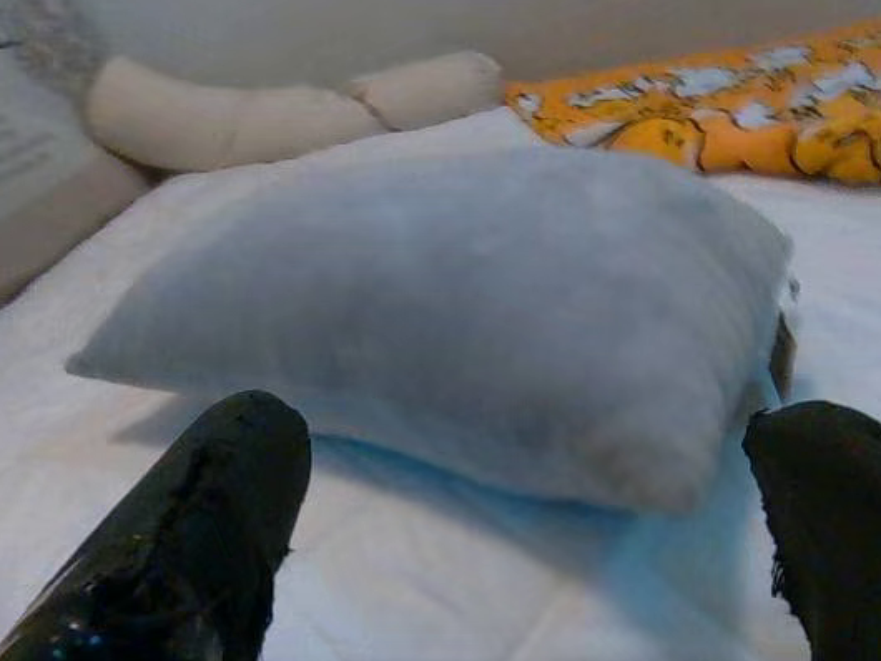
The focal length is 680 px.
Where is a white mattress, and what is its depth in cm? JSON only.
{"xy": [462, 628], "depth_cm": 30.8}
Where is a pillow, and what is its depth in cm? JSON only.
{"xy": [536, 321], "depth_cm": 27.0}
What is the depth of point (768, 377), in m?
0.320
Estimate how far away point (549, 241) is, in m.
0.295
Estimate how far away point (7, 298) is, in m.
0.777
